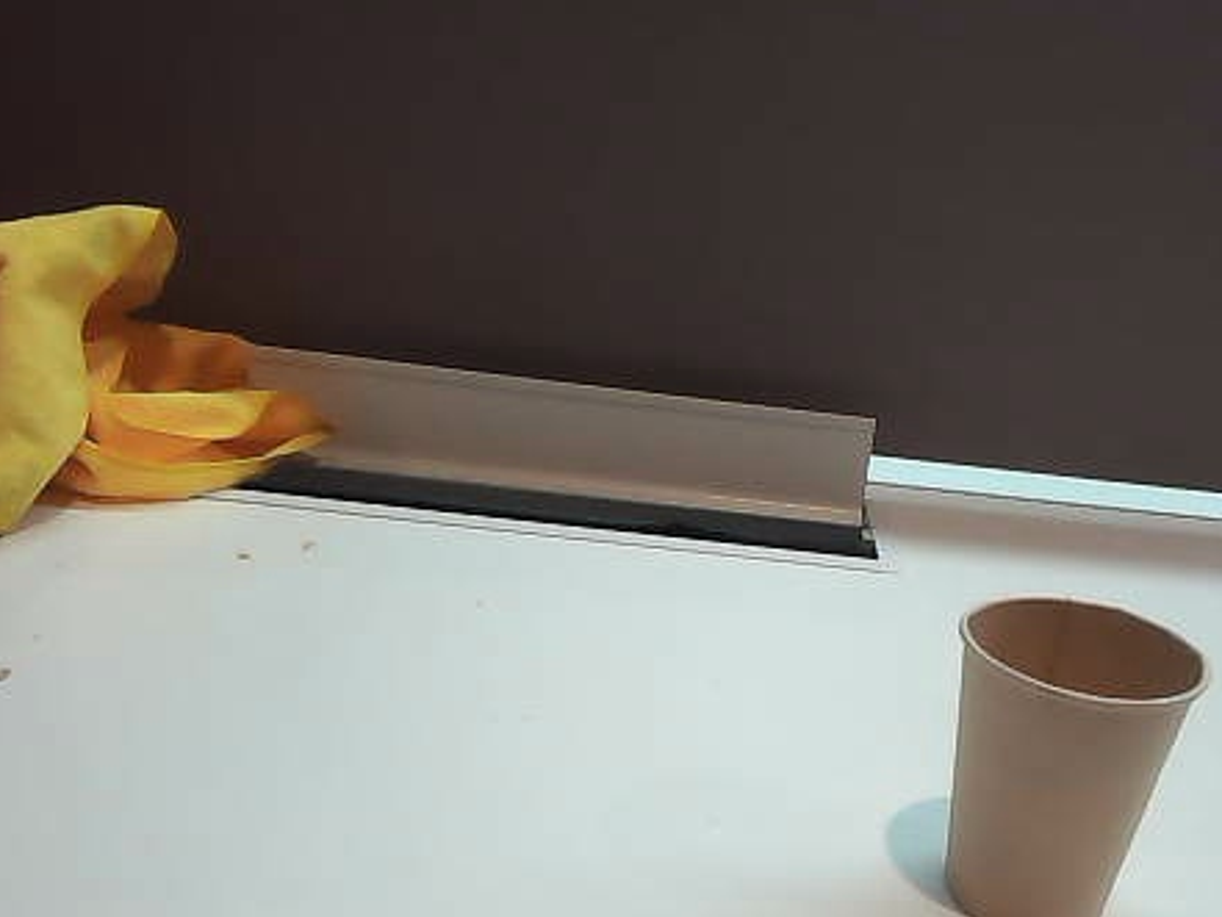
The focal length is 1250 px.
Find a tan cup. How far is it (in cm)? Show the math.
Location: (1070, 732)
Opposite edges: (956, 763), (1155, 775)
Size in pixels = sqrt((1155 - 956)^2 + (775 - 763)^2) = 199 px
True size: about 5.9 cm
Distance from the camera = focal length * true size / size in pixels = 1250 * 5.9 / 199 = 37.1 cm
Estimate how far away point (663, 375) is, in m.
0.757
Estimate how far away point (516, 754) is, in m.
0.462
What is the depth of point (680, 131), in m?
0.692
